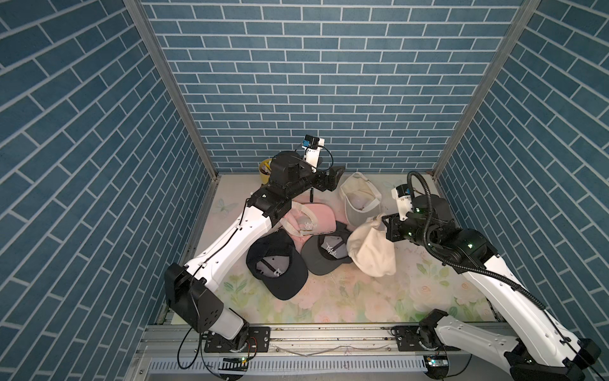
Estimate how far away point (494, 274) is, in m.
0.417
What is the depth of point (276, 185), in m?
0.551
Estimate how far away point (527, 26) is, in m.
0.741
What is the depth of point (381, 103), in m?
0.967
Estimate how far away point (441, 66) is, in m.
0.862
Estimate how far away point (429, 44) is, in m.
0.805
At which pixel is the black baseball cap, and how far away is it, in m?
(295, 270), 0.879 m
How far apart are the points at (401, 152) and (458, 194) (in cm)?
32.5
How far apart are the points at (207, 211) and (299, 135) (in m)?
0.562
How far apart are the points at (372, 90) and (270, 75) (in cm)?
40.1
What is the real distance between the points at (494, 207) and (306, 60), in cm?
87.6
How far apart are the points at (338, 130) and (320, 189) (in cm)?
50.7
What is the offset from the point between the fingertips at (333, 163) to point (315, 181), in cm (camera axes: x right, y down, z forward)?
-5.3, 5.9, -7.1
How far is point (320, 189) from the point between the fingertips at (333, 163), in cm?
10.9
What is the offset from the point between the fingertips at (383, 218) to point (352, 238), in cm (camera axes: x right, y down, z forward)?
-8.1, 7.2, 7.1
